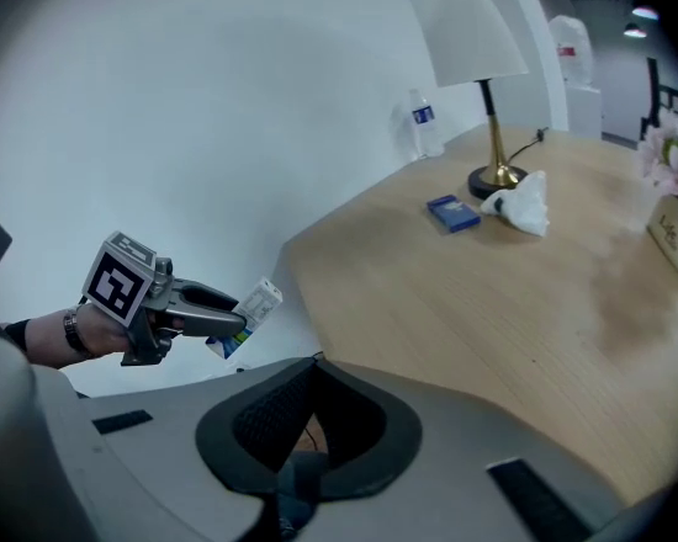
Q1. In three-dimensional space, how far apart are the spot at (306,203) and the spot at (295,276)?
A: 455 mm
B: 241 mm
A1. B

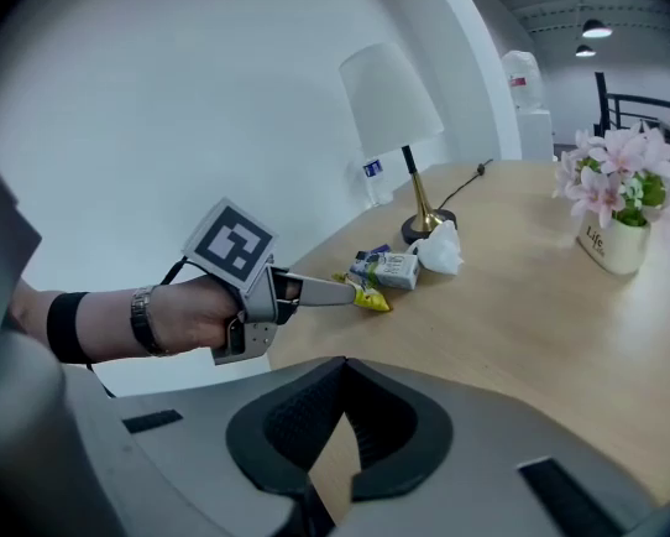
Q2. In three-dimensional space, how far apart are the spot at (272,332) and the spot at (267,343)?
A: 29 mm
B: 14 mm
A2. B

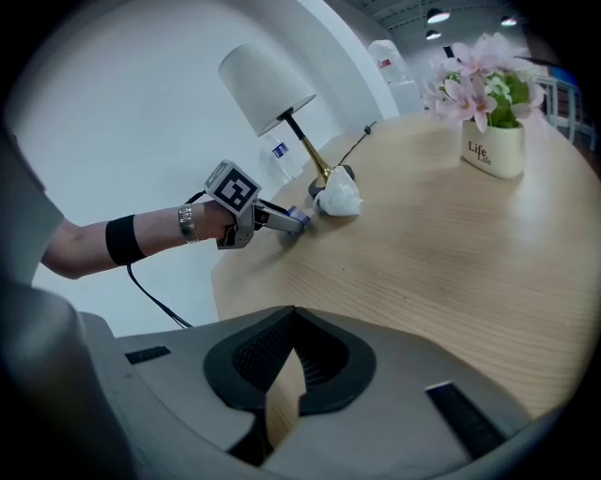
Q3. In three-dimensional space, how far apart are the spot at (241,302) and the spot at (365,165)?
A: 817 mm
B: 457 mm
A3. B

